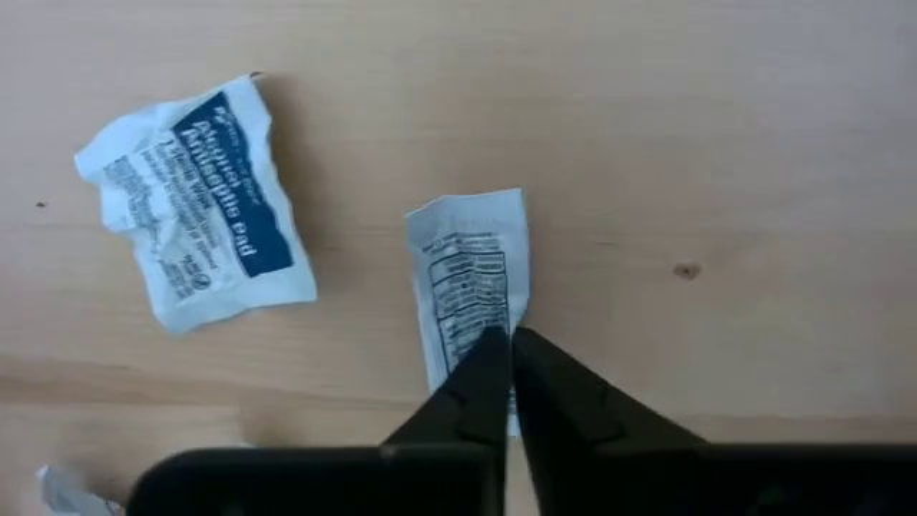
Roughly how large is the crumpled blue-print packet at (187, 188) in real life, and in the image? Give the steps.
Physical size ≈ 4.6 cm
Edge pixels: (160, 104), (229, 316)
Size in the image = √((229 - 160)² + (316 - 104)²) = 223 px
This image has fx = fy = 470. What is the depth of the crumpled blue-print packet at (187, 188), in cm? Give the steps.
Depth = focal length × physical size / size in the image = 470 × 4.6 / 223 = 9.7 cm
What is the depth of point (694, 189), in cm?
9.7
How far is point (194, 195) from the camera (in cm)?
9.6
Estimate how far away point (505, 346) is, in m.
0.10
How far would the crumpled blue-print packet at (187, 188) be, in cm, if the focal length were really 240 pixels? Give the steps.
Depth = focal length × physical size / size in the image = 240 × 4.6 / 223 = 5.0 cm
